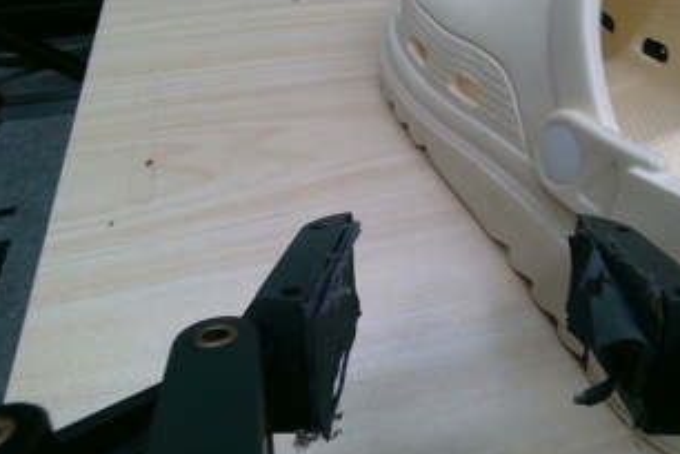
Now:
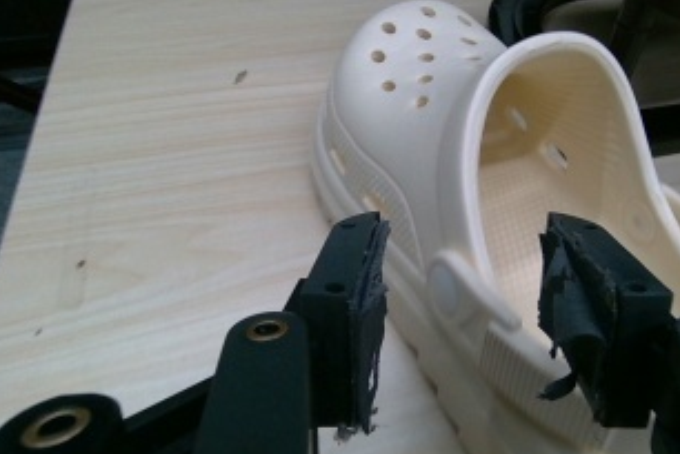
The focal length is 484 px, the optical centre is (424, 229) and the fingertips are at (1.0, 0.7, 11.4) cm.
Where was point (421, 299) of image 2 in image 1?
[520, 180]
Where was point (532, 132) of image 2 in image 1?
[622, 29]
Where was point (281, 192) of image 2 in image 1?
[349, 100]
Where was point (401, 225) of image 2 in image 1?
[497, 104]
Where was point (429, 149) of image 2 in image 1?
[538, 9]
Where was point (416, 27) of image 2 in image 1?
out of view
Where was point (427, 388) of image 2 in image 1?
[520, 284]
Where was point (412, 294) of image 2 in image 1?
[507, 178]
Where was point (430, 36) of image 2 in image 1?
out of view
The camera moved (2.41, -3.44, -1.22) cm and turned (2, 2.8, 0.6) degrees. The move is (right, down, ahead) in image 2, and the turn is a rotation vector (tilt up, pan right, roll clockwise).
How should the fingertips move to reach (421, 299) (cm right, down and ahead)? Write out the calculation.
Match in image 1: (520, 180)
Lens distortion: small
With the camera's turn undone = (520, 180) rotated by (-2, -2.8, -0.6) degrees = (495, 196)
Shift in y = 196 - 299 = -103 px
Pixels from centre = 196 - 229 = -33 px
Depth = (focal length × move down - pixels from centre × move ahead) / shift = (484 × (-3.44) - (-33) × (-1.22)) / (-103) = (-1664.96 - 40.26) / (-103) = -1705.22 / (-103) = 16.6 cm
Right of the camera = (x - centre x) × depth / focal length = (421 - 424) × 16.6 / 484 = -0.1 cm
Down from the camera = (y - centre y) × depth / focal length = (299 - 229) × 16.6 / 484 = 2.4 cm
Offset = (right, down, depth) - fingertips = (-0.1, 2.4, 16.6) - (1.0, 0.7, 11.4) = (-1.1, 1.7, 5.2) cm
Between the fingers? no
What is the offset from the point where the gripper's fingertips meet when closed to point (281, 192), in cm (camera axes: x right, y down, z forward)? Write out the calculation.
Match in image 1: (349, 100)
Lens distortion: small
With the camera's turn undone = (349, 100) rotated by (-2, -2.8, -0.6) degrees = (324, 118)
Shift in y = 118 - 192 = -74 px
Pixels from centre = 118 - 229 = -111 px
Depth = (focal length × move down - pixels from centre × move ahead) / shift = (484 × (-3.44) - (-111) × (-1.22)) / (-74) = (-1664.96 - 135.42) / (-74) = -1800.38 / (-74) = 24.3 cm
Right of the camera = (x - centre x) × depth / focal length = (281 - 424) × 24.3 / 484 = -7.2 cm
Down from the camera = (y - centre y) × depth / focal length = (192 - 229) × 24.3 / 484 = -1.9 cm
Offset = (right, down, depth) - fingertips = (-7.2, -1.9, 24.3) - (1.0, 0.7, 11.4) = (-8.2, -2.6, 12.9) cm
Between the fingers? no
